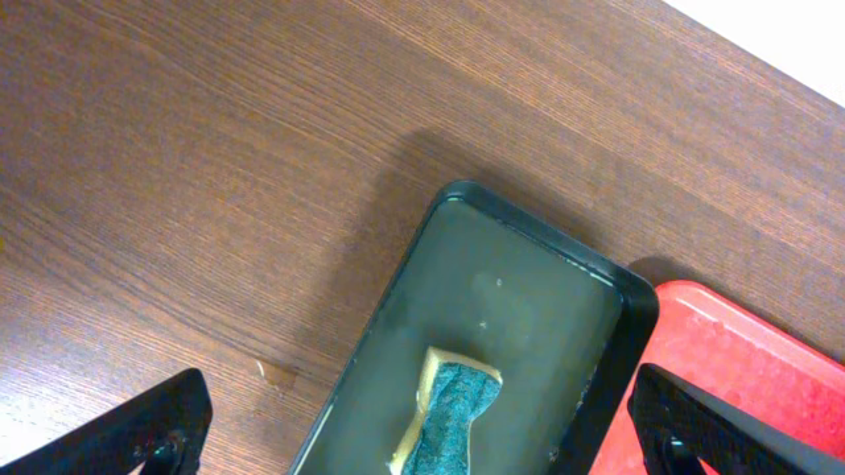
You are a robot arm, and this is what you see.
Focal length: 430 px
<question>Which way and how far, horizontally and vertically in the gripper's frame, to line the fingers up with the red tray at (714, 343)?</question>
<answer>Move 24.7 cm to the right and 16.7 cm down.</answer>
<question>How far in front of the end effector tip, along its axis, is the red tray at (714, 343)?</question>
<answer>Still 21.4 cm.</answer>
